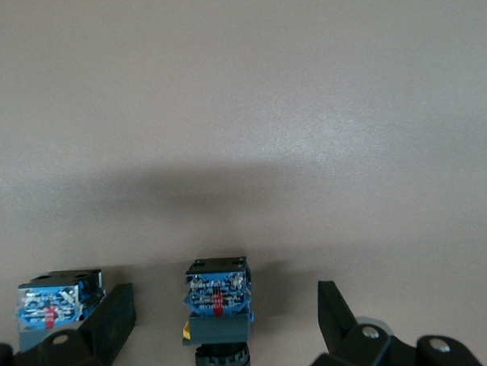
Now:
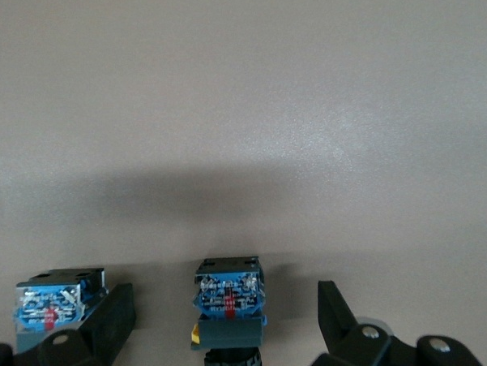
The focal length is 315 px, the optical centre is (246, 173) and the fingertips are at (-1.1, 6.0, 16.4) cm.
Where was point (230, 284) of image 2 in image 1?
[218, 284]
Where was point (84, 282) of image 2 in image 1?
[82, 283]
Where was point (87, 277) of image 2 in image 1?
[84, 279]
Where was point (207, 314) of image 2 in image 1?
[196, 312]
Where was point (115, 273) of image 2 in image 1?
[111, 273]
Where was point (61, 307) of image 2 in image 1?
[60, 306]
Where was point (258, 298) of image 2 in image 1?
[244, 296]
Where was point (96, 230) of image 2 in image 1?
[92, 233]
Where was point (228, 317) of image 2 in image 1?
[217, 314]
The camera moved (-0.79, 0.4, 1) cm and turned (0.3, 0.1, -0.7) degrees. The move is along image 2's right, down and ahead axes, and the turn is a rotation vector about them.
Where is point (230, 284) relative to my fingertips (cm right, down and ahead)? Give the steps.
In image 1: (218, 284)
Lens distortion: small
With the camera's turn undone = (218, 284) rotated by (-0.3, -0.1, 0.7) degrees = (216, 286)
Shift in x = 216 - 230 = -14 px
Pixels from centre = 216 - 246 = -30 px
Depth = (focal length × move right - pixels from centre × move ahead) / shift = (315 × (-0.79) - (-30) × 1) / (-14) = (-248.85 - (-30)) / (-14) = -218.85 / (-14) = 15.6 cm
Right of the camera = (x - centre x) × depth / focal length = (230 - 246) × 15.6 / 315 = -0.8 cm
Down from the camera = (y - centre y) × depth / focal length = (284 - 173) × 15.6 / 315 = 5.5 cm
Offset = (right, down, depth) - fingertips = (-0.8, 5.5, 15.6) - (-1.1, 6.0, 16.4) = (0.3, -0.5, -0.8) cm
Between the fingers? yes
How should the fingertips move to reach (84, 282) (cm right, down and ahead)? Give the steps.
In image 1: (82, 283)
Lens distortion: small
With the camera's turn undone = (82, 283) rotated by (-0.3, -0.1, 0.7) degrees = (80, 283)
Shift in x = 80 - 84 = -4 px, too small to triangulate
Depth ≈ 17.2 cm
Right of the camera ≈ -9.0 cm
Down from the camera ≈ 6.0 cm
Offset = (right, down, depth) - fingertips = (-9.0, 6.0, 17.2) - (-1.1, 6.0, 16.4) = (-7.9, 0.0, 0.8) cm
Between the fingers? no
